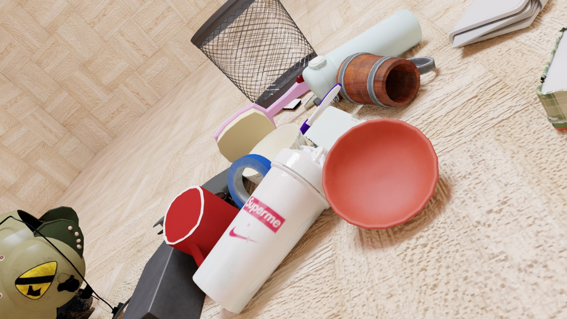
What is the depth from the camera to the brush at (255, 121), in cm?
81.3
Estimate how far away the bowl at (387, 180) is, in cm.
43.7
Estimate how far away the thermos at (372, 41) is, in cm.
68.9
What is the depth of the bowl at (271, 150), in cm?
64.6
